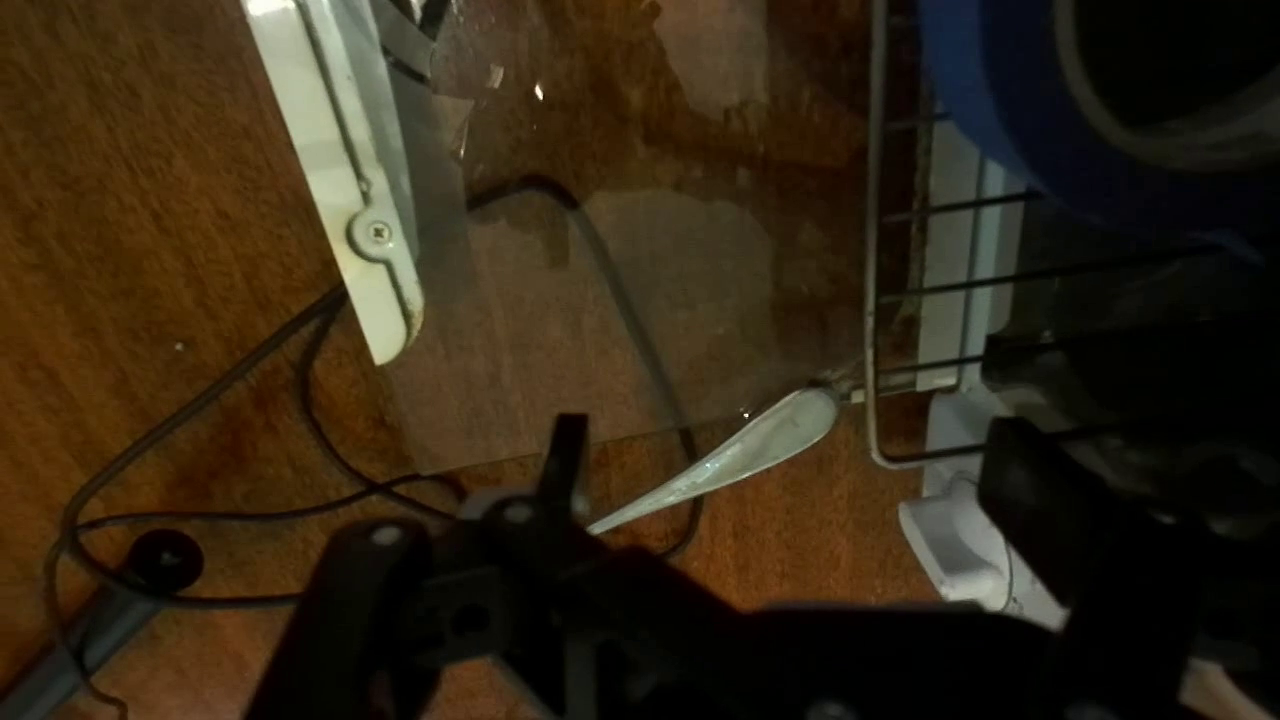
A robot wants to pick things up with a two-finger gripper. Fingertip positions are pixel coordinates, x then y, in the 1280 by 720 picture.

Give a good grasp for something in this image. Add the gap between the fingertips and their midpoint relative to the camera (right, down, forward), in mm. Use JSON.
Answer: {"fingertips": [[695, 424], [747, 490]], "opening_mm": 39, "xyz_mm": [30, 36, 281]}

